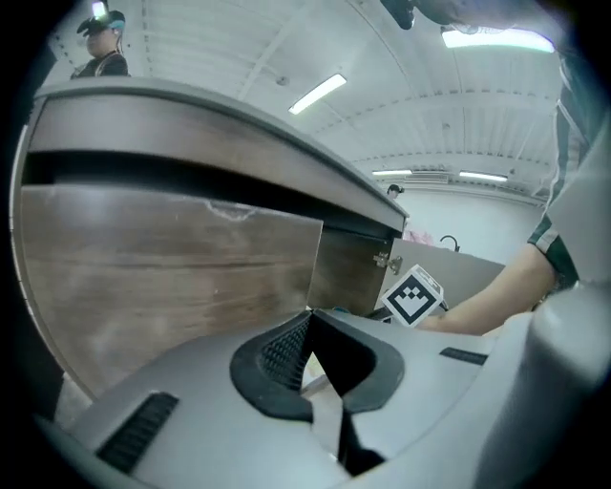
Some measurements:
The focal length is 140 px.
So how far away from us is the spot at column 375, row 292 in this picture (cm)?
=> 48.9
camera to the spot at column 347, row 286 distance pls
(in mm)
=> 597
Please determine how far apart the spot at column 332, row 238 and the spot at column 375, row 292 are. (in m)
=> 0.317
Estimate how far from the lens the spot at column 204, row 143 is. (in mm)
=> 98
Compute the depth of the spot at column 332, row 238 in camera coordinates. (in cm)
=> 69.0
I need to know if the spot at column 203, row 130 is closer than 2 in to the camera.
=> no
